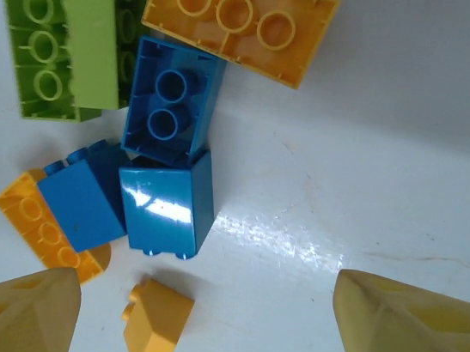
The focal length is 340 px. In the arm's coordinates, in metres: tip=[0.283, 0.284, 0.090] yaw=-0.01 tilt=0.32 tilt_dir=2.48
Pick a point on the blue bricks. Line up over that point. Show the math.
Blue bricks: pixel (166, 207)
Where the gripper would land: (245, 195)
Error right in the picture: about -0.028 m
Error up in the picture: about 0.003 m
Picture right, in the arm's axes = (cos(yaw), sin(yaw)) = (cos(-0.01), sin(-0.01)) = (1.000, -0.010)
Picture up, in the arm's axes = (-sin(yaw), cos(yaw)) = (0.010, 1.000)
Move = error right * picture right + error up * picture up = -0.028 * (1.000, -0.010) + 0.003 * (0.010, 1.000) = (-0.028, 0.003) m
Goal = tip + move = (0.283, 0.284) + (-0.028, 0.003) = (0.255, 0.287) m
Length of the move = sqrt((-0.028)^2 + 0.003^2) = 0.028 m
Lined up to begin with (within 0.02 m)? 0.028 >= 0.02, so no
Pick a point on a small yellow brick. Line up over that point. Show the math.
Small yellow brick: pixel (157, 324)
Where the gripper would land: (245, 195)
Error right in the picture: about -0.037 m
Error up in the picture: about -0.063 m
Picture right, in the arm's axes = (cos(yaw), sin(yaw)) = (cos(-0.01), sin(-0.01)) = (1.000, -0.010)
Picture up, in the arm's axes = (-sin(yaw), cos(yaw)) = (0.010, 1.000)
Move = error right * picture right + error up * picture up = -0.037 * (1.000, -0.010) + (-0.063) * (0.010, 1.000) = (-0.038, -0.063) m
Goal = tip + move = (0.283, 0.284) + (-0.038, -0.063) = (0.245, 0.221) m
Length of the move = sqrt((-0.038)^2 + (-0.063)^2) = 0.074 m
Lined up to begin with (within 0.02 m)? 0.074 >= 0.02, so no
